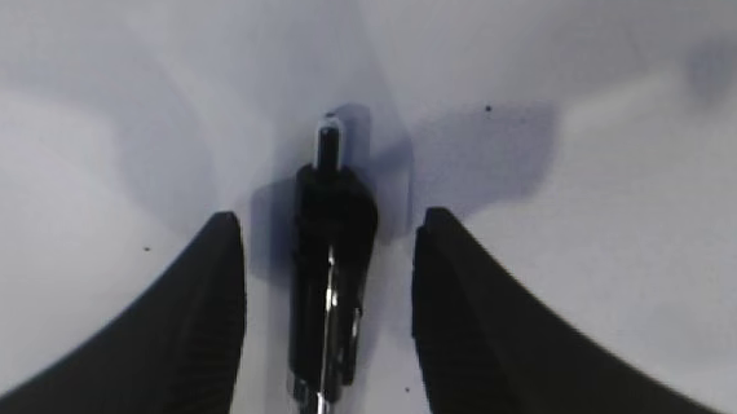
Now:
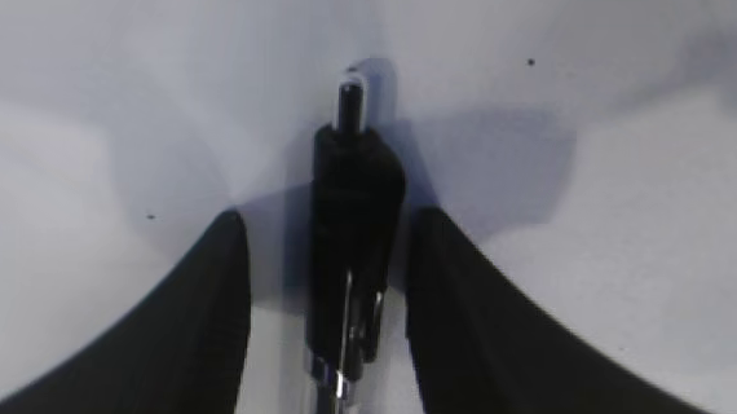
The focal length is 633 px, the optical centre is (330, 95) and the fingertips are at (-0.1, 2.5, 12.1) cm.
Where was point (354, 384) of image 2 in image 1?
[334, 405]
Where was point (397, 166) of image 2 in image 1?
[370, 200]
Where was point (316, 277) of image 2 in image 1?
[297, 302]
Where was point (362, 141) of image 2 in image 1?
[338, 181]
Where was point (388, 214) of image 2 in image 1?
[364, 242]
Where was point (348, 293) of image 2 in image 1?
[327, 319]
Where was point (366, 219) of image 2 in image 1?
[343, 248]
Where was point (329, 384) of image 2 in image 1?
[309, 406]
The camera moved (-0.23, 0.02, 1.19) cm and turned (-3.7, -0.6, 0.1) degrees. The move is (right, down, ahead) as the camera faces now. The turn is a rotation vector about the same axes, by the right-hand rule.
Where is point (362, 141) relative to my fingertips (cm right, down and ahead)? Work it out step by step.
Same point in image 1: (338, 181)
Lens distortion: small
Without the rotation = (338, 181) rotated by (3.7, 0.6, -0.1) degrees = (345, 140)
Parallax in x = 345 - 362 = -17 px
Pixels from centre = 345 - 330 = 15 px
Depth = (focal length * move right - pixels from centre * move ahead) / parallax = (633 * (-0.23) - 15 * 1.19) / (-17) = (-145.59 - 17.85) / (-17) = -163.44 / (-17) = 9.6 cm
Right of the camera = (x - centre x) * depth / focal length = (362 - 330) * 9.6 / 633 = 0.5 cm
Down from the camera = (y - centre y) * depth / focal length = (141 - 95) * 9.6 / 633 = 0.7 cm
From the fingertips = (right, down, depth) - fingertips = (0.5, 0.7, 9.6) - (-0.1, 2.5, 12.1) = (0.6, -1.8, -2.5) cm
Between the fingers? no
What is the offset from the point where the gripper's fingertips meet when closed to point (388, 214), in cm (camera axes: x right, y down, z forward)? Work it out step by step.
Same point in image 1: (364, 242)
Lens distortion: small
Without the rotation = (364, 242) rotated by (3.7, 0.6, -0.1) degrees = (370, 200)
Parallax in x = 370 - 388 = -18 px
Pixels from centre = 370 - 330 = 40 px
Depth = (focal length * move right - pixels from centre * move ahead) / parallax = (633 * (-0.23) - 40 * 1.19) / (-18) = (-145.59 - 47.6) / (-18) = -193.19 / (-18) = 10.7 cm
Right of the camera = (x - centre x) * depth / focal length = (388 - 330) * 10.7 / 633 = 1.0 cm
Down from the camera = (y - centre y) * depth / focal length = (214 - 95) * 10.7 / 633 = 2.0 cm
From the fingertips = (right, down, depth) - fingertips = (1.0, 2.0, 10.7) - (-0.1, 2.5, 12.1) = (1.1, -0.5, -1.4) cm
Between the fingers? maybe
